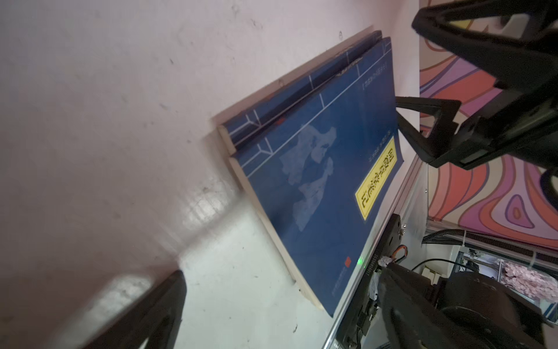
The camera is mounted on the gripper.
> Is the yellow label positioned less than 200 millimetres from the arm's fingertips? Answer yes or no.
yes
